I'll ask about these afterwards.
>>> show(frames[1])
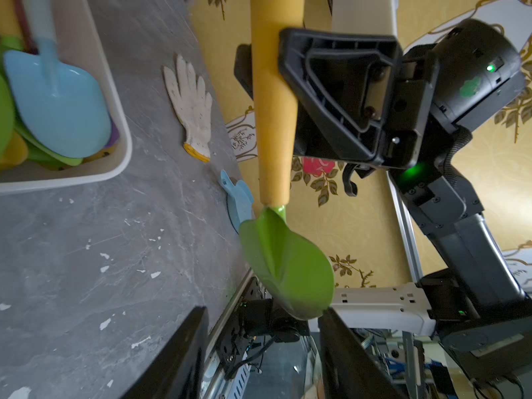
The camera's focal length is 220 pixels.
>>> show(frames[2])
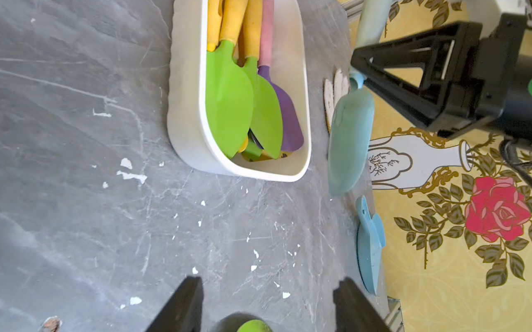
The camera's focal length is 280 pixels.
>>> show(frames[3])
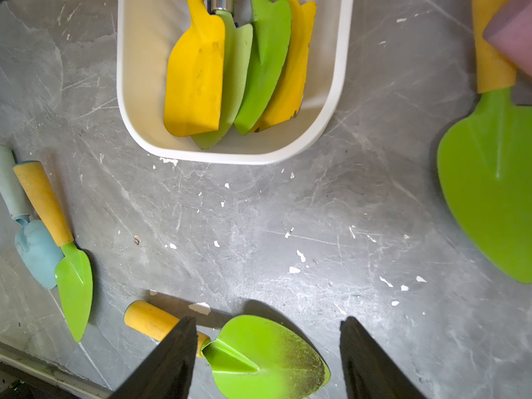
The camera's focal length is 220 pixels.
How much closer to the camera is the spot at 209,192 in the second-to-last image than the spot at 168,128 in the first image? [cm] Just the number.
12.6
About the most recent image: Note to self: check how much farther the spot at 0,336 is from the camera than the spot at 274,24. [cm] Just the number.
18.7
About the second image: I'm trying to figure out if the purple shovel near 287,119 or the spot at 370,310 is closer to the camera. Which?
spot at 370,310
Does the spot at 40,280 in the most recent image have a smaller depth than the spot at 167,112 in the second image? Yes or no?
no
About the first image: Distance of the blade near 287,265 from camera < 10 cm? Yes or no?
no
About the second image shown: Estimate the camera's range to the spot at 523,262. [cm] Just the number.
57.6
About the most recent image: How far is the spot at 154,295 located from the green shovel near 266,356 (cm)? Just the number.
14.2
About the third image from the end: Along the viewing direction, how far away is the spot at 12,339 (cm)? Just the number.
17.3
